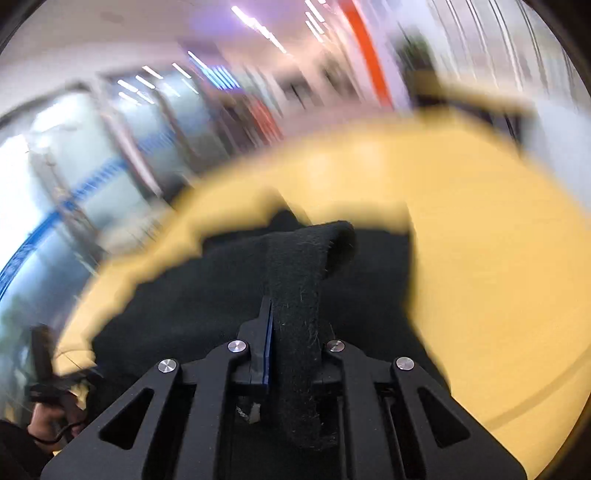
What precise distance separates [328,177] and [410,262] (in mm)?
280

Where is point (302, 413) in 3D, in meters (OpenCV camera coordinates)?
(0.007, 0.065, 0.070)

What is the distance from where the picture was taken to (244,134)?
163.03 inches

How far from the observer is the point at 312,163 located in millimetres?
542

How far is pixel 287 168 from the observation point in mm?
575

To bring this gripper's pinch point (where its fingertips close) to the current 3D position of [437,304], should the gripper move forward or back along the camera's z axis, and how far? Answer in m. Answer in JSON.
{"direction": "forward", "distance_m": 0.055}

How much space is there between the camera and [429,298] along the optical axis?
0.193 metres

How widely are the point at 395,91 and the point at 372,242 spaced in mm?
4024

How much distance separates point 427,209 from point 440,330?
184 millimetres

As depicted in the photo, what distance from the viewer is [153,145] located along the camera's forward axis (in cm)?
226.4

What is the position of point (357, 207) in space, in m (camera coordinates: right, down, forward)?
(0.113, -0.057, 0.345)

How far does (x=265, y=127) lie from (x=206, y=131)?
1.479 meters

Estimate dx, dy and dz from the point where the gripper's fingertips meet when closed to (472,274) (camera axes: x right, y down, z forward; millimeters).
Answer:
(202, -4, 55)

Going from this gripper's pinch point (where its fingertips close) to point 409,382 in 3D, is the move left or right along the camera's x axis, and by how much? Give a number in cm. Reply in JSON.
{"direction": "right", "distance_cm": 3.8}

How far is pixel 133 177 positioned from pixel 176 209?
1814 mm

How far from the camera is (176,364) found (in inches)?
2.58

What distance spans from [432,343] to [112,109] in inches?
111.30

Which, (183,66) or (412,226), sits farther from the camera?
(183,66)

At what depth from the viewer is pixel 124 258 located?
2.057 feet

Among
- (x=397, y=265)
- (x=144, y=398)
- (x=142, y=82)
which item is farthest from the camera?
(x=142, y=82)

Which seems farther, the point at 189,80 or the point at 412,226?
the point at 189,80

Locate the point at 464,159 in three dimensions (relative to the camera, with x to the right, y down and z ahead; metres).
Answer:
(0.357, -0.168, 0.327)

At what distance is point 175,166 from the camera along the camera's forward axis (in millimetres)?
2592

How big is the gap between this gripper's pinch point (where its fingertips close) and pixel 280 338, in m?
0.039

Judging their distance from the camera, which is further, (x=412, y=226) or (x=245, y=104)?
(x=245, y=104)

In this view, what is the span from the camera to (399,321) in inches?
6.96

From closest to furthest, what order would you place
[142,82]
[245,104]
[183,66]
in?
[142,82] < [183,66] < [245,104]
